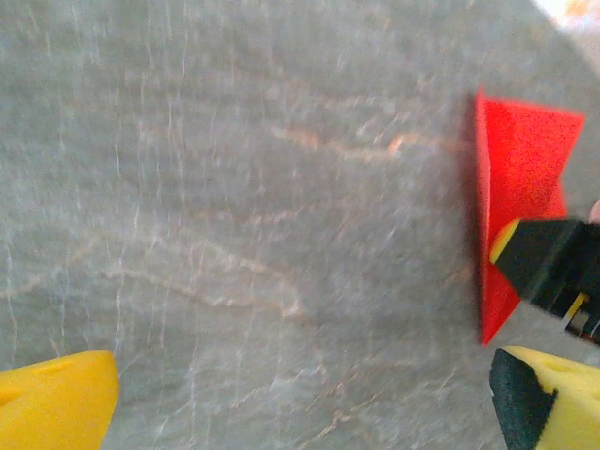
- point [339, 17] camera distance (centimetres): 26
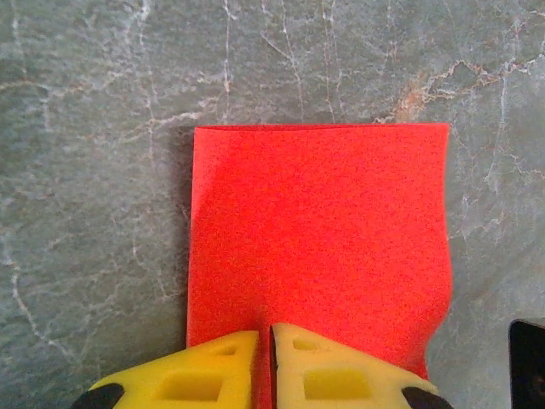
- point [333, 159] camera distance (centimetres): 10
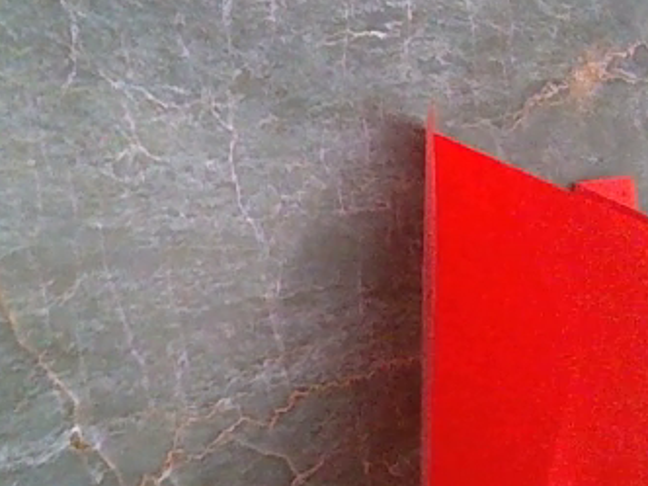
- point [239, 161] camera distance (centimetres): 13
